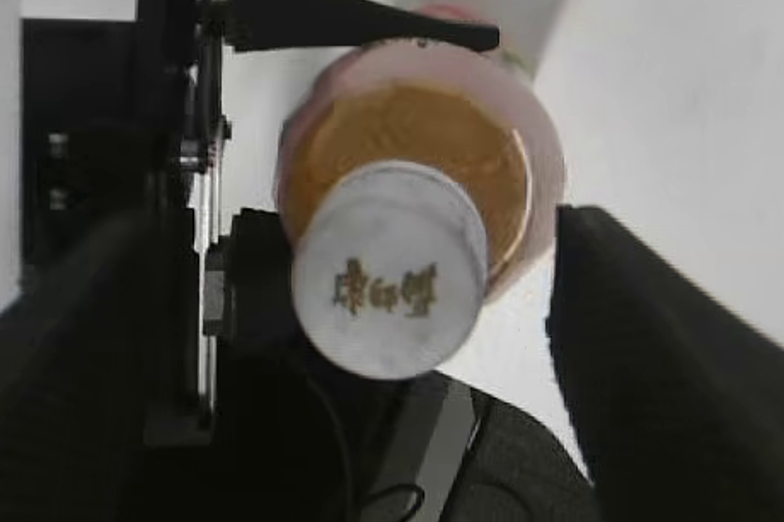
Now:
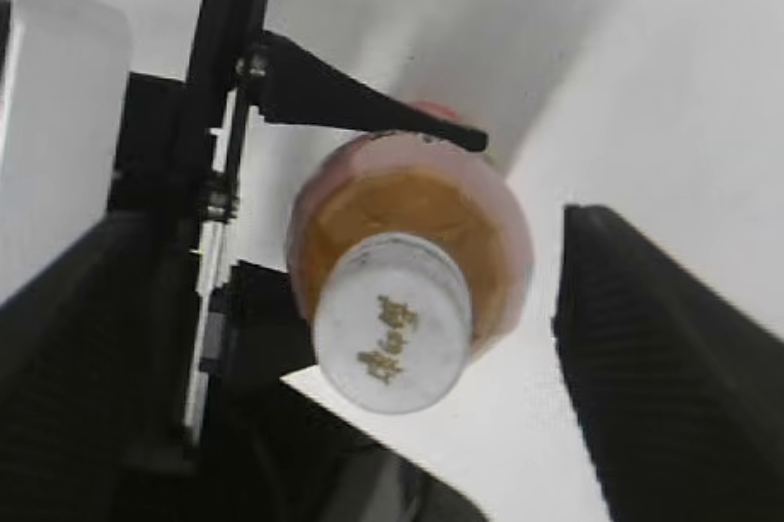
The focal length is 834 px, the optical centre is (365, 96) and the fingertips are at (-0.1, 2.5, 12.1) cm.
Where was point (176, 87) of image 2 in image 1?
[118, 28]
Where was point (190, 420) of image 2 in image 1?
[203, 386]
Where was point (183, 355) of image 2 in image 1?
[186, 320]
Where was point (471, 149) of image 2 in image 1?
[478, 49]
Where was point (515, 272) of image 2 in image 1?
[542, 183]
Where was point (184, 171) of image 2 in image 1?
[146, 120]
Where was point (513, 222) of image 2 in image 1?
[535, 127]
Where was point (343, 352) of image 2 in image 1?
[329, 320]
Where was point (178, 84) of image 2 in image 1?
[121, 24]
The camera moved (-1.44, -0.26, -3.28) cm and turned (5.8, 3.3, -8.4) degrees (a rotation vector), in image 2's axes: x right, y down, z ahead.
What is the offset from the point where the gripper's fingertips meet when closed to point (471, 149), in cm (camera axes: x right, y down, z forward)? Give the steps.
In image 1: (478, 49)
Lens distortion: small
With the camera's turn undone = (478, 49) rotated by (-5.8, -3.3, 8.4) degrees = (429, 147)
Disparity in x = 429 - 471 = -42 px
Pixels from centre = 429 - 365 = 64 px
Depth = (focal length * move right - pixels from centre * move ahead) / disparity = (834 * (-1.44) - 64 * (-3.28)) / (-42) = (-1200.96 - (-209.92)) / (-42) = -991.04 / (-42) = 23.6 cm
Right of the camera = (x - centre x) * depth / focal length = (471 - 365) * 23.6 / 834 = 3.0 cm
Down from the camera = (y - centre y) * depth / focal length = (149 - 96) * 23.6 / 834 = 1.5 cm
From the fingertips = (right, down, depth) - fingertips = (3.0, 1.5, 23.6) - (-0.1, 2.5, 12.1) = (3.1, -1.0, 11.5) cm
Between the fingers? no
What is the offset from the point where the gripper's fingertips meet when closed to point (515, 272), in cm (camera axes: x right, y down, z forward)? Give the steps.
In image 1: (542, 183)
Lens distortion: small
With the camera's turn undone = (542, 183) rotated by (-5.8, -3.3, 8.4) degrees = (474, 290)
Disparity in x = 474 - 515 = -41 px
Pixels from centre = 474 - 365 = 109 px
Depth = (focal length * move right - pixels from centre * move ahead) / disparity = (834 * (-1.44) - 109 * (-3.28)) / (-41) = (-1200.96 - (-357.52)) / (-41) = -843.44 / (-41) = 20.6 cm
Right of the camera = (x - centre x) * depth / focal length = (515 - 365) * 20.6 / 834 = 3.7 cm
Down from the camera = (y - centre y) * depth / focal length = (272 - 96) * 20.6 / 834 = 4.3 cm
From the fingertips = (right, down, depth) - fingertips = (3.7, 4.3, 20.6) - (-0.1, 2.5, 12.1) = (3.8, 1.8, 8.5) cm
Between the fingers? no
